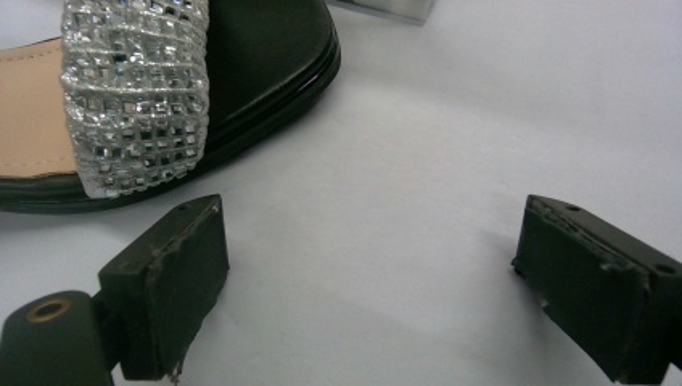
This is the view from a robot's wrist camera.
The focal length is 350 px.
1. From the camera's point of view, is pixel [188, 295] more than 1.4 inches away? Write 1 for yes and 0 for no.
1
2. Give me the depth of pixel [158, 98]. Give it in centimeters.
Estimated at 8.3 centimeters.
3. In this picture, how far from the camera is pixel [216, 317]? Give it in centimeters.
About 9.8 centimeters from the camera.
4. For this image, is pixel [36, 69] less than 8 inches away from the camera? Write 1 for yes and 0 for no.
1
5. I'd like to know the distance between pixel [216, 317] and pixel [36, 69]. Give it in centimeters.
roughly 10.5 centimeters
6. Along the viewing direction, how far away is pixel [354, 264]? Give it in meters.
I'd say 0.106 meters.
